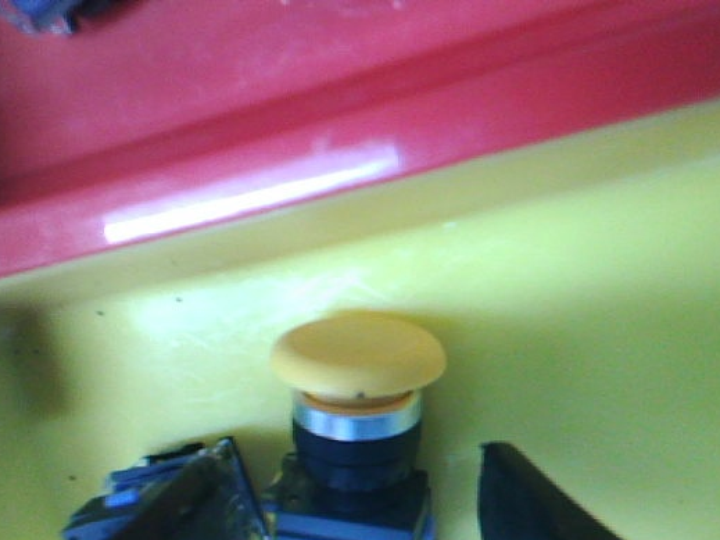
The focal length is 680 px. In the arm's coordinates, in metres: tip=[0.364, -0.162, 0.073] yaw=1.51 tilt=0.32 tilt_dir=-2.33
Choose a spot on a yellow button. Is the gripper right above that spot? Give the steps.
Yellow button: pixel (357, 357)
Where the gripper would land: (391, 442)
Offset right in the picture ≈ -0.007 m
Offset up in the picture ≈ 0.019 m
Picture right, in the arm's axes = (cos(yaw), sin(yaw)) = (cos(1.51), sin(1.51)) = (0.061, 0.998)
Picture up, in the arm's axes = (-sin(yaw), cos(yaw)) = (-0.998, 0.061)
Move = offset right × picture right + offset up × picture up = -0.007 × (0.061, 0.998) + 0.019 × (-0.998, 0.061) = (-0.019, -0.006) m
New position = tip + move = (0.364, -0.162) + (-0.019, -0.006) = (0.345, -0.168) m
Length of the move = √((-0.019)² + (-0.006)²) = 0.01992 m
Lined up (within 0.02 m)? 0.01992 < 0.02, so yes
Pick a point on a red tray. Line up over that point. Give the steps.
Red tray: pixel (185, 114)
Where the gripper would land: (391, 442)
Offset right in the picture ≈ -0.053 m
Offset up in the picture ≈ 0.074 m
Picture right, in the arm's axes = (cos(yaw), sin(yaw)) = (cos(1.51), sin(1.51)) = (0.061, 0.998)
Picture up, in the arm's axes = (-sin(yaw), cos(yaw)) = (-0.998, 0.061)
Move = offset right × picture right + offset up × picture up = -0.053 × (0.061, 0.998) + 0.074 × (-0.998, 0.061) = (-0.077, -0.048) m
New position = tip + move = (0.364, -0.162) + (-0.077, -0.048) = (0.287, -0.210) m
Length of the move = √((-0.077)² + (-0.048)²) = 0.091 m
Already lined up (within 0.02 m)? 0.091 ≥ 0.02, so no
